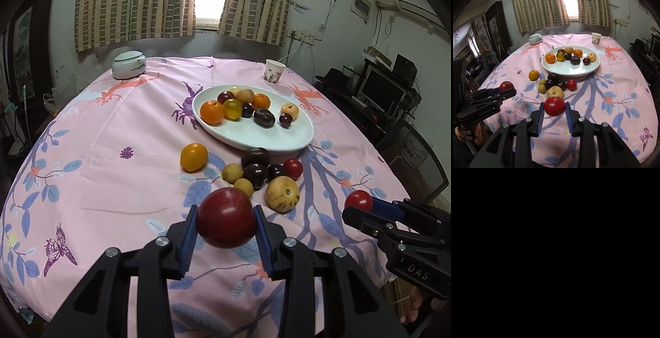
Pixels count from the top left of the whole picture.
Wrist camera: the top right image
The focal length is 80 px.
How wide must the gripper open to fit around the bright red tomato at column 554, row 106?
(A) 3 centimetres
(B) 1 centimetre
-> (A) 3 centimetres
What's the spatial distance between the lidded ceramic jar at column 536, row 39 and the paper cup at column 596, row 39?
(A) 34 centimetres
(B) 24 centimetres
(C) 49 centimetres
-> (C) 49 centimetres
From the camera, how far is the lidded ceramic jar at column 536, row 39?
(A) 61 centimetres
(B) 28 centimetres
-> (A) 61 centimetres
